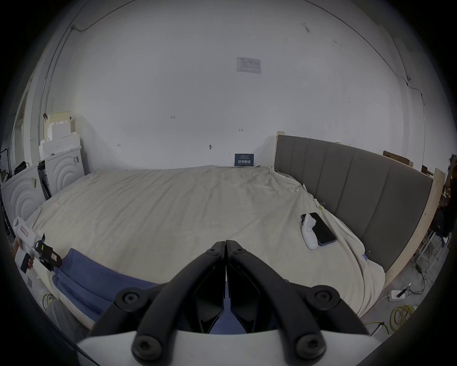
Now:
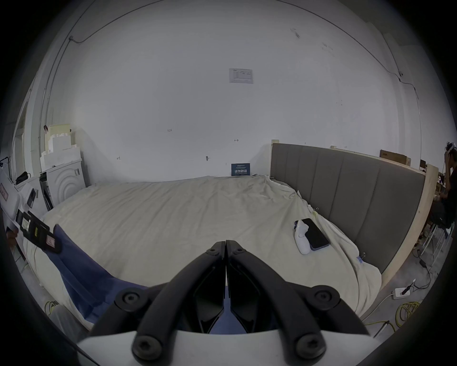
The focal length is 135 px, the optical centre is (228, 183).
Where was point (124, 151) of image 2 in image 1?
[125, 138]
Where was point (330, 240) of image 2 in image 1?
[336, 236]
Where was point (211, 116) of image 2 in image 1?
[216, 104]
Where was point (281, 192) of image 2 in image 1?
[286, 185]
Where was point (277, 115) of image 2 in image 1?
[284, 107]
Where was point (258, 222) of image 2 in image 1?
[264, 214]
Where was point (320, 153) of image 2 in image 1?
[330, 147]
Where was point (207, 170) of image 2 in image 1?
[210, 159]
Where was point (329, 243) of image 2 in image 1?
[336, 239]
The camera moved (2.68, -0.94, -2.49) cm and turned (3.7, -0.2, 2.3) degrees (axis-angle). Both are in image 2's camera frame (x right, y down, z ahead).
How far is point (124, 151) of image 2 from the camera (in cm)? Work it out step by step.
Match in image 1: (125, 138)
Lens distortion: too large to triangulate
Estimated depth ≈ 110.3 cm
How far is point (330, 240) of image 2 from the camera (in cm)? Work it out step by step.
Match in image 1: (336, 236)
Lens distortion: too large to triangulate
Estimated depth ≈ 36.1 cm
